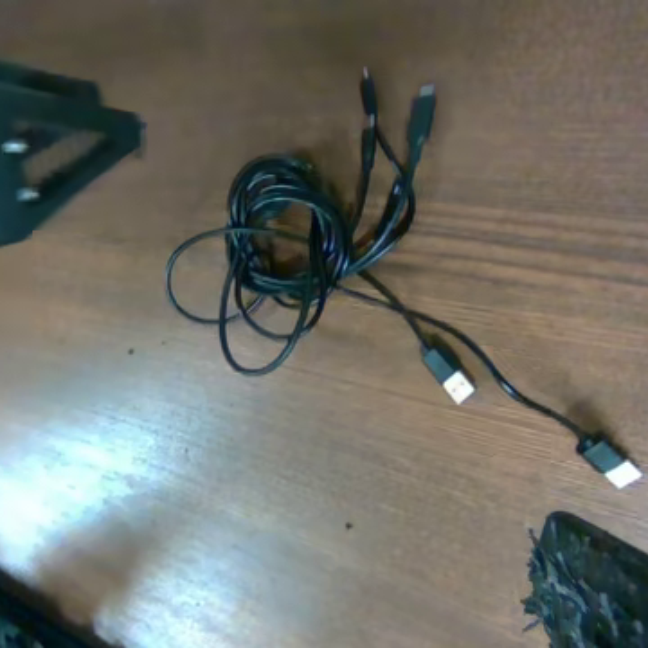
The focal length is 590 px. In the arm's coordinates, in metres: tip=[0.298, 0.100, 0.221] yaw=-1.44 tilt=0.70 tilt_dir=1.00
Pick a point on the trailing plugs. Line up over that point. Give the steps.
Trailing plugs: pixel (452, 382)
Where the gripper would land: (511, 396)
Offset right in the picture ≈ -0.027 m
Offset up in the picture ≈ 0.006 m
Picture right, in the arm's axes = (cos(yaw), sin(yaw)) = (cos(-1.44), sin(-1.44)) = (0.130, -0.991)
Picture up, in the arm's axes = (-sin(yaw), cos(yaw)) = (0.991, 0.130)
Move = offset right × picture right + offset up × picture up = -0.027 × (0.130, -0.991) + 0.006 × (0.991, 0.130) = (0.002, 0.028) m
New position = tip + move = (0.298, 0.100) + (0.002, 0.028) = (0.300, 0.128) m
Distance to move = √(0.002² + 0.028²) = 0.028 m
Lined up already (within 0.02 m)? 0.028 ≥ 0.02, so no
